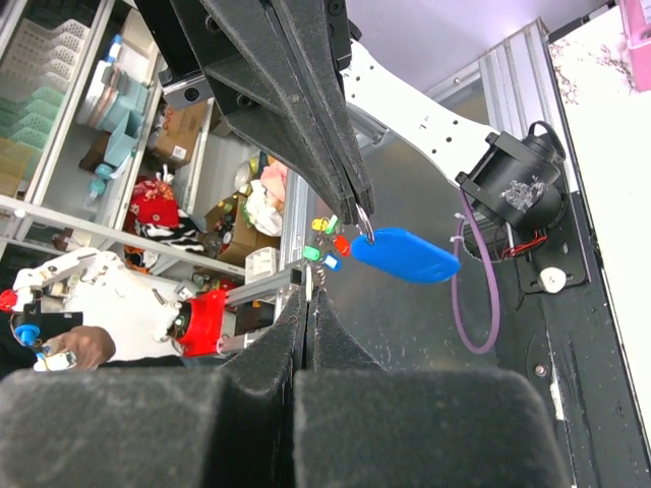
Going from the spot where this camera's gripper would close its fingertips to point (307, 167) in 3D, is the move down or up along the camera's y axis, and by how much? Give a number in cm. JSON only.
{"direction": "up", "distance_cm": 4.6}

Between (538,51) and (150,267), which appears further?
(150,267)

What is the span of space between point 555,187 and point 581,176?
0.151ft

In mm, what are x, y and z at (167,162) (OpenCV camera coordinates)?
(-845, -441, 2086)

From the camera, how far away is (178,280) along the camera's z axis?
2243mm

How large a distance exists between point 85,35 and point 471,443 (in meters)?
2.585

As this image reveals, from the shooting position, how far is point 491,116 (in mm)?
582

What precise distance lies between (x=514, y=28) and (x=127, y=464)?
711 mm

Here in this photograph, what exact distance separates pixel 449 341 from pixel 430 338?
1.15 inches

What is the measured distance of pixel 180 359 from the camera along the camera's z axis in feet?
3.546

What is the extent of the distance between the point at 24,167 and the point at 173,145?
662 millimetres

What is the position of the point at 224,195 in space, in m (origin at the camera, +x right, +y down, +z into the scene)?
(-0.663, -0.322, 2.545)

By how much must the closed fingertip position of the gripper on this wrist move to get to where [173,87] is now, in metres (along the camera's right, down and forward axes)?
(-0.057, -0.084, 0.012)

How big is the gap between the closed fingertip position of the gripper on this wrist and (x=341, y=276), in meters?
0.574

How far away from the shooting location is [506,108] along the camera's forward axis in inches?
22.27

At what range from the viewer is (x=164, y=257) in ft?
6.566

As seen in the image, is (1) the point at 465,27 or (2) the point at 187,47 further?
(1) the point at 465,27

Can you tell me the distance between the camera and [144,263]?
81.51 inches

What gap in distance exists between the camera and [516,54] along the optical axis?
57.8 centimetres

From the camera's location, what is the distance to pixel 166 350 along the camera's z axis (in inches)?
40.37

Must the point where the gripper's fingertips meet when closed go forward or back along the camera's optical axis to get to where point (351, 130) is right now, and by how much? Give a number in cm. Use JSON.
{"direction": "back", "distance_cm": 3.4}

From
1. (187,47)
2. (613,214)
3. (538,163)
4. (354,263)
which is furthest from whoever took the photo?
(354,263)

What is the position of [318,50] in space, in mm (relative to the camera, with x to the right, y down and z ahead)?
(-3, -55, 112)

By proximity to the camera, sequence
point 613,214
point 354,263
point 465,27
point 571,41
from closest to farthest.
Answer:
1. point 613,214
2. point 571,41
3. point 465,27
4. point 354,263

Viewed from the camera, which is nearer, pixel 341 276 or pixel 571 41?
pixel 571 41

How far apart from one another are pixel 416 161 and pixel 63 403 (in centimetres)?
67.5

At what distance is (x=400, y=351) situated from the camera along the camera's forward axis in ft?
1.895
